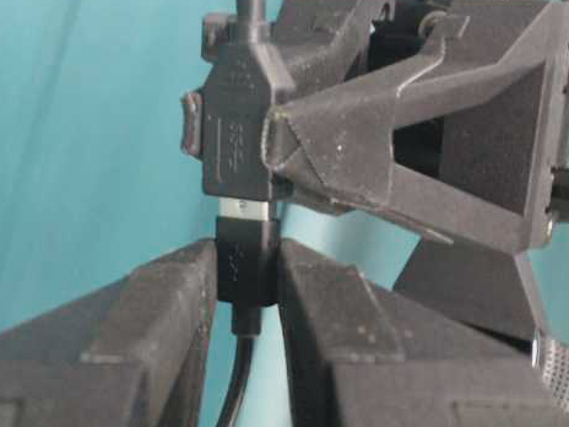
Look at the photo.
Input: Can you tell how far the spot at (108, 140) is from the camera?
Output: Approximately 341 millimetres.
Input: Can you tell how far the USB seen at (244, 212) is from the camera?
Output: Approximately 168 millimetres.
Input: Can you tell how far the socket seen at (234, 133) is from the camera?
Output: Approximately 171 millimetres.
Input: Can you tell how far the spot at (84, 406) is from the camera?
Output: Approximately 74 millimetres.
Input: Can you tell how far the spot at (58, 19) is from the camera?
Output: Approximately 299 millimetres.
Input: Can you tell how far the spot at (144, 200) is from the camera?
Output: Approximately 374 millimetres.
